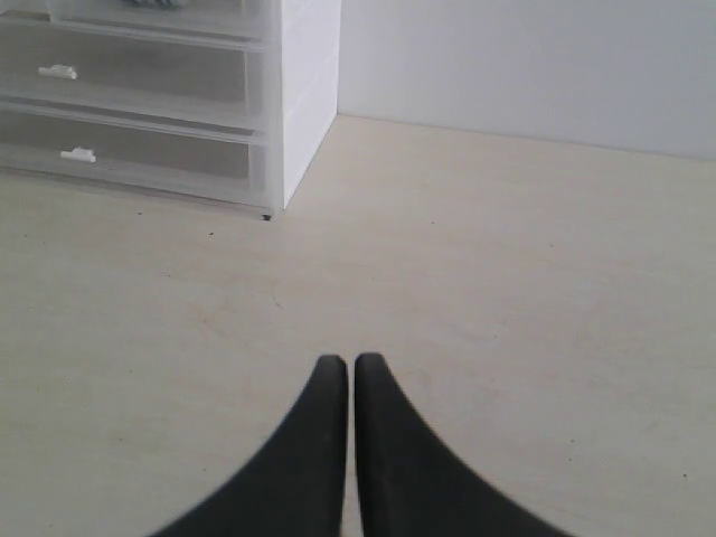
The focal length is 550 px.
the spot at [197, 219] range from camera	0.47 metres
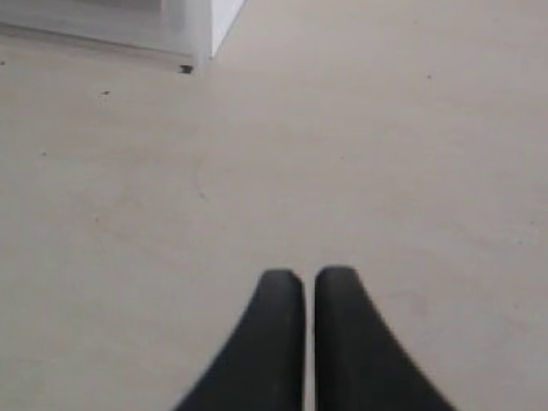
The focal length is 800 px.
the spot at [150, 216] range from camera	0.39 metres
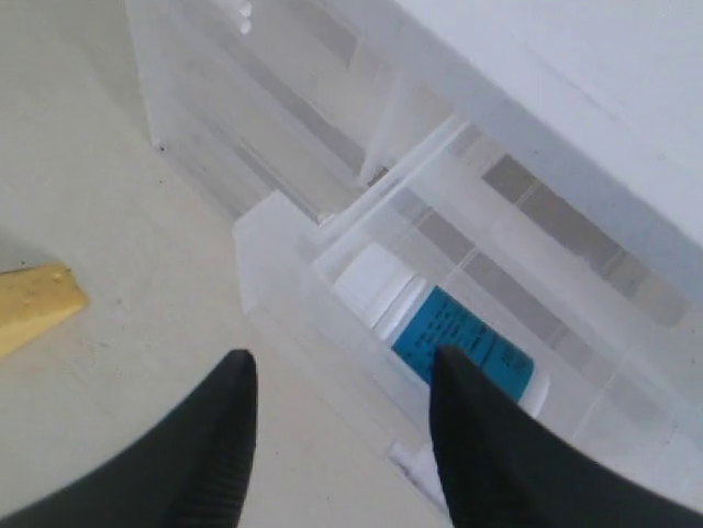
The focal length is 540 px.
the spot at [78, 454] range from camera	0.30 metres
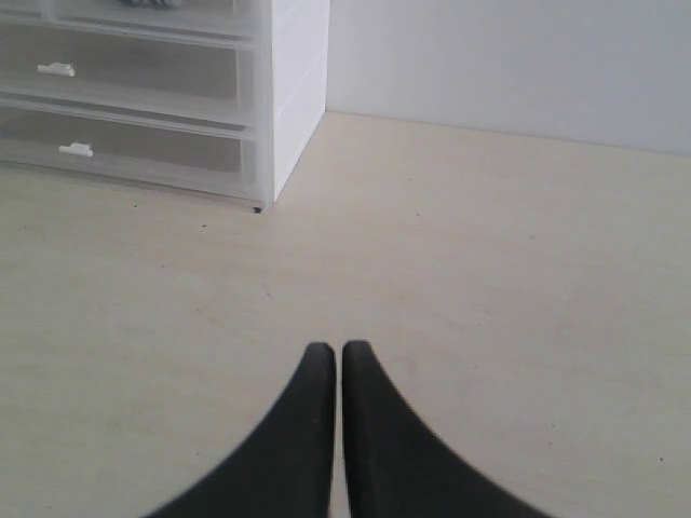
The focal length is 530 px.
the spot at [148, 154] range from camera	0.48 metres
